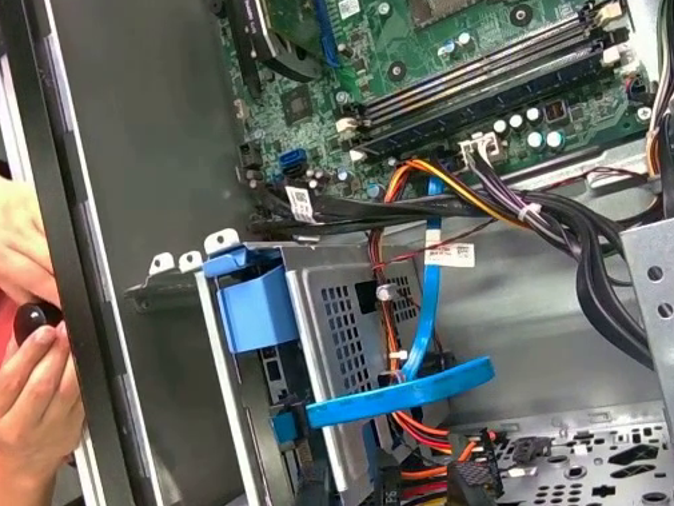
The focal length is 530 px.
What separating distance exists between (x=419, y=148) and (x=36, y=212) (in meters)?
0.352

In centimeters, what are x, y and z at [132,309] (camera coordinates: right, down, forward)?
(-10.1, 2.8, 26.4)

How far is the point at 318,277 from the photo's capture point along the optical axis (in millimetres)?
226

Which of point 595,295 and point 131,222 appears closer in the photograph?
point 595,295

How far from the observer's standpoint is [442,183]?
276 millimetres

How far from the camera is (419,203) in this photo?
0.857 ft

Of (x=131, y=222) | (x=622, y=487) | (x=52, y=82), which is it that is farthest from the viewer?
(x=131, y=222)

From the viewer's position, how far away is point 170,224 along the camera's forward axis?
291mm

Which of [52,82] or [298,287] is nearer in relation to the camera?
[298,287]

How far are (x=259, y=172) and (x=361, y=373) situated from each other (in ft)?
0.603

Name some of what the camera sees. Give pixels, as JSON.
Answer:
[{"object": "blue ribbon cable", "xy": [429, 289]}]

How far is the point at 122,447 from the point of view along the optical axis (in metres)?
0.219

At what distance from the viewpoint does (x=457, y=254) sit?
26.7cm

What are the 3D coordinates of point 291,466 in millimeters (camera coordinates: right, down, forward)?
(-18, 84, 204)

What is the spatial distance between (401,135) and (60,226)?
177 millimetres

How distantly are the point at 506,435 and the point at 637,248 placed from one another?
0.198m

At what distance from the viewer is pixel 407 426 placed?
0.239 meters

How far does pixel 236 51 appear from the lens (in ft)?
1.219
